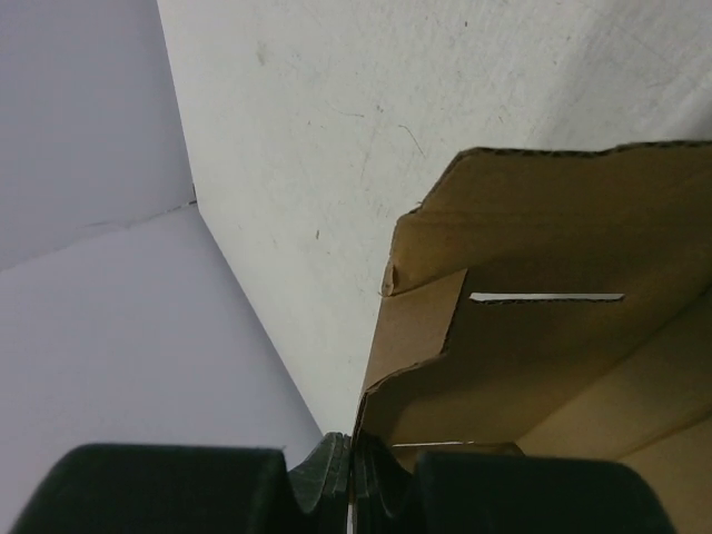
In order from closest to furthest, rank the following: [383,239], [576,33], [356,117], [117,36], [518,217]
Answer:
1. [518,217]
2. [576,33]
3. [356,117]
4. [383,239]
5. [117,36]

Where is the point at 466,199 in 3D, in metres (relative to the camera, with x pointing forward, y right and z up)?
(0.080, 0.021, 0.012)

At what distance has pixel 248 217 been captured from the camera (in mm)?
511

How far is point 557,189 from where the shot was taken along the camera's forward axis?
79mm

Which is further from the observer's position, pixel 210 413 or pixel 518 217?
pixel 210 413

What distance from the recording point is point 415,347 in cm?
9.7

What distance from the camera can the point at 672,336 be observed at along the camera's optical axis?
119mm

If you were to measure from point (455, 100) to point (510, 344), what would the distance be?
0.281 ft

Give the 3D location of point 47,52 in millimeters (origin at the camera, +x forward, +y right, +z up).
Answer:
(484, -343, 238)

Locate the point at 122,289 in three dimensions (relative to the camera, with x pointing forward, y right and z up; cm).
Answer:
(72.7, -38.6, -4.1)

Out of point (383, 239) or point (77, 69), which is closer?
point (383, 239)

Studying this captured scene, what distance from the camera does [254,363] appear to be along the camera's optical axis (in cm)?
70.9

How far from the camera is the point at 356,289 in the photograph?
12.20 inches

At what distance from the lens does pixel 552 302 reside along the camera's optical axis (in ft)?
0.365

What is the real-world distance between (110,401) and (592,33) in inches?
28.84

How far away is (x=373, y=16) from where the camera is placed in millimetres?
173

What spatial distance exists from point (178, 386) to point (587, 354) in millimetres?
658

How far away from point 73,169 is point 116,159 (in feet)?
0.191

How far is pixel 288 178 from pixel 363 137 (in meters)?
0.132

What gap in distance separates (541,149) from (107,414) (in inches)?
27.70

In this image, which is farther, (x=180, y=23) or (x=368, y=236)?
(x=180, y=23)

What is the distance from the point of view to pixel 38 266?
2.359ft

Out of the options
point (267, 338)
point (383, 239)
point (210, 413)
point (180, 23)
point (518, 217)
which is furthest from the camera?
point (267, 338)
